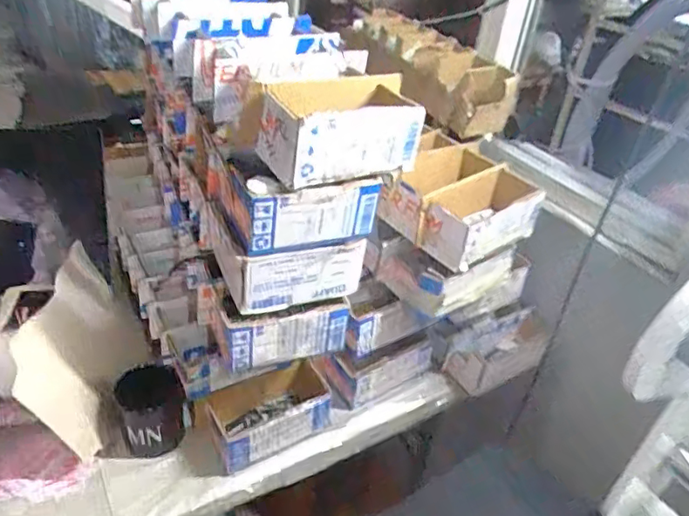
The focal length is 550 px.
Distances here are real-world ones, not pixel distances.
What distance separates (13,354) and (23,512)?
19.8cm

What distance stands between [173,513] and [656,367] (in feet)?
1.92

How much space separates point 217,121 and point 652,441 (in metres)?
0.59

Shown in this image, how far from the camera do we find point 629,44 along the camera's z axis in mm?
931

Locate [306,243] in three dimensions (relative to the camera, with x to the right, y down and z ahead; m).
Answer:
(-0.042, -0.016, 0.609)

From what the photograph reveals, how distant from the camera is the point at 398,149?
58.6 centimetres

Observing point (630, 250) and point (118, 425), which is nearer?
point (118, 425)

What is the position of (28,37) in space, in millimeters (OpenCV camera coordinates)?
(-1278, -890, 2216)

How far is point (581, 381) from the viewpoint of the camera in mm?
904

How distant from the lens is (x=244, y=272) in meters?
0.60

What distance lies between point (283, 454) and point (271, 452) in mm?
18

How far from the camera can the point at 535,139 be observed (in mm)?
1020

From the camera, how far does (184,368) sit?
2.248ft

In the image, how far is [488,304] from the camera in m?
0.91

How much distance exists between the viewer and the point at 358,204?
0.60 meters

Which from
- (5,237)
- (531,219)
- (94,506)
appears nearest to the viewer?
(94,506)

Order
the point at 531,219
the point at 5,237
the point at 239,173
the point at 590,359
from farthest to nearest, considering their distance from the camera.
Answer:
the point at 5,237, the point at 590,359, the point at 531,219, the point at 239,173

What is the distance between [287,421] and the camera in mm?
730

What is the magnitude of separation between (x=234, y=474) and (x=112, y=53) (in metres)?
2.20

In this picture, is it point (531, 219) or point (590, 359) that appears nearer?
point (531, 219)

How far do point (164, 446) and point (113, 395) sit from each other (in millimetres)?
99

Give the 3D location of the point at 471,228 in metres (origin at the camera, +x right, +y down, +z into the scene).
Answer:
(0.161, -0.037, 0.694)
